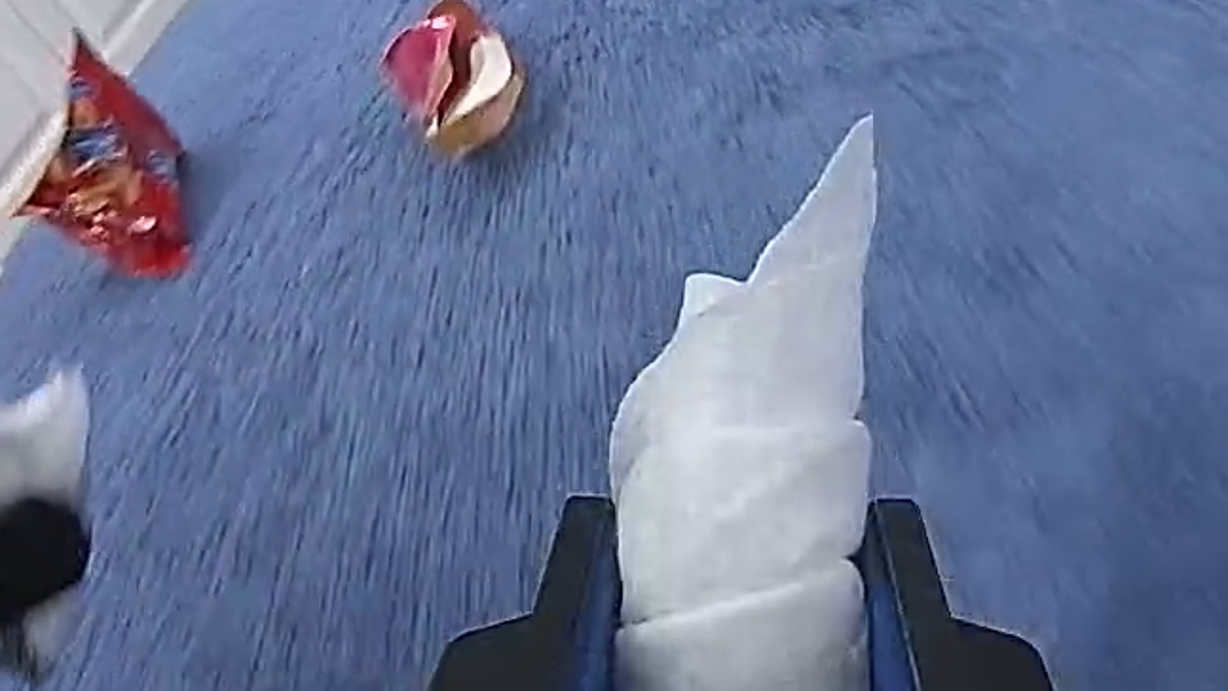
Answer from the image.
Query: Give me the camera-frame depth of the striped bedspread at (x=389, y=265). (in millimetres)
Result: Not visible.
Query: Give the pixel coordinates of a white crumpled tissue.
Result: (x=763, y=424)
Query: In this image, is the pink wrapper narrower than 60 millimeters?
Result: Yep.
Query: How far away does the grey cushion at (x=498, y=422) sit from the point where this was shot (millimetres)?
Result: Not in the image.
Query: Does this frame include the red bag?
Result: Yep.
